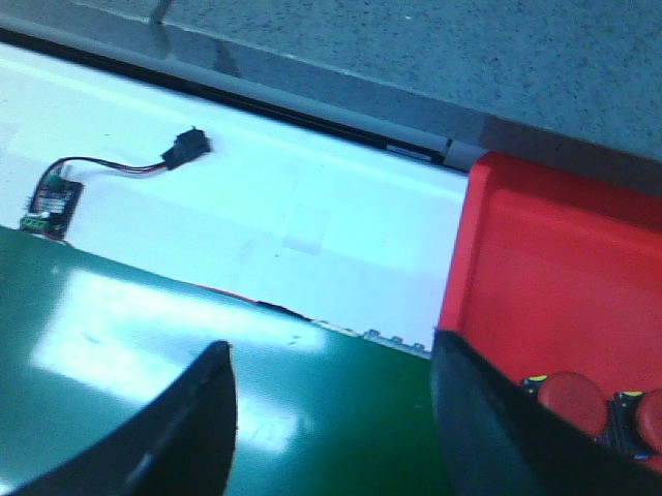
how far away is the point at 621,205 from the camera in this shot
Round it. 15 in
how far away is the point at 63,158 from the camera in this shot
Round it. 17 in
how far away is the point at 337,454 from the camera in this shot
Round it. 11 in
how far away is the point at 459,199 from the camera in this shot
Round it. 16 in
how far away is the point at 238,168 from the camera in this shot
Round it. 17 in
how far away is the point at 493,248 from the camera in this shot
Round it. 16 in
